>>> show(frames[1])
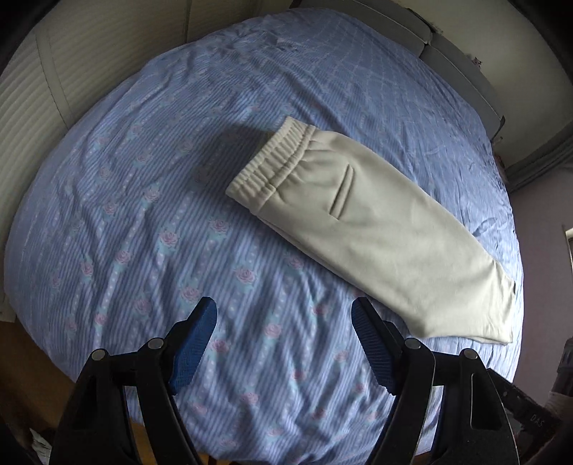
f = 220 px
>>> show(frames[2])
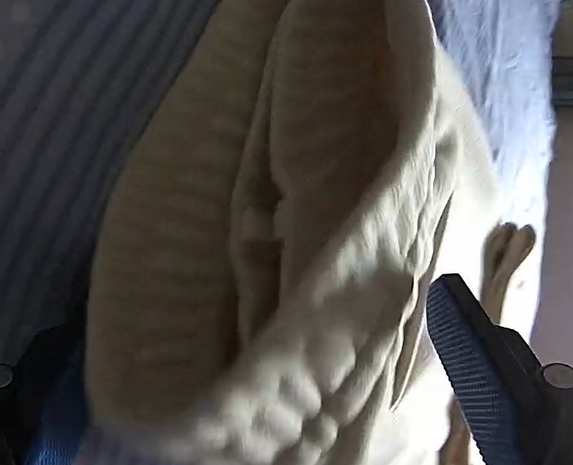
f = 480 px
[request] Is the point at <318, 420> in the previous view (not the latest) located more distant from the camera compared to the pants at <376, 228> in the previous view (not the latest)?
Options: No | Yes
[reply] No
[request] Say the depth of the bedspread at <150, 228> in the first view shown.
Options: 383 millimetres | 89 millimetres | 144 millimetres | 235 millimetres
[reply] 235 millimetres
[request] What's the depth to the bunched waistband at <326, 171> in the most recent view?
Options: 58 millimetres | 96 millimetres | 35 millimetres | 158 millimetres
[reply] 96 millimetres
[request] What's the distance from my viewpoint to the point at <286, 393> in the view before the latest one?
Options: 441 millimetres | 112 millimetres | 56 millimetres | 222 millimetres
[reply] 222 millimetres
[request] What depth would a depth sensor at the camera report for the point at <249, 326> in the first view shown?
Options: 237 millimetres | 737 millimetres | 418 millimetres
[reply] 237 millimetres
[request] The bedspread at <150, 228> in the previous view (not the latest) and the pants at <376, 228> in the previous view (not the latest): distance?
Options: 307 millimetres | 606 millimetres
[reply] 307 millimetres
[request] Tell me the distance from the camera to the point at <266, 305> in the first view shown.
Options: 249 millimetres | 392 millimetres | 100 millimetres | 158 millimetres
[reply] 249 millimetres
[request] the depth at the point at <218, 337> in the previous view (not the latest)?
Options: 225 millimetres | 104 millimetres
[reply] 225 millimetres
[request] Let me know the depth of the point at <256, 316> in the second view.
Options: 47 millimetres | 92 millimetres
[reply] 92 millimetres
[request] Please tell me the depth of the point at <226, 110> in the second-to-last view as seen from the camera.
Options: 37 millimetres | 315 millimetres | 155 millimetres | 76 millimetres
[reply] 315 millimetres
